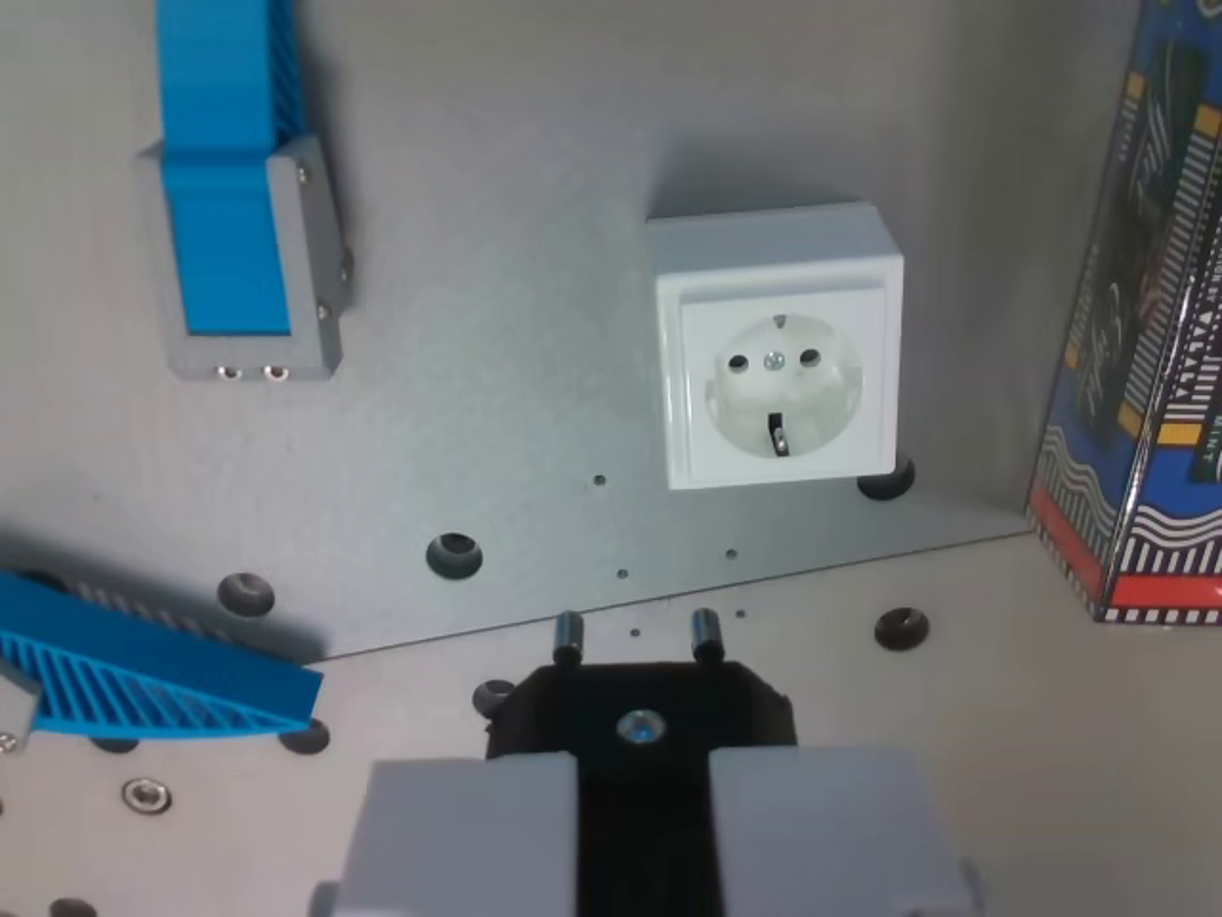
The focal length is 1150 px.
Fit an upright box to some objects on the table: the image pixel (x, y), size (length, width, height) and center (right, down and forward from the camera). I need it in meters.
white power socket: [779, 333]; [0.060, 0.060, 0.051]; [0.043, -0.033, 0.314] m

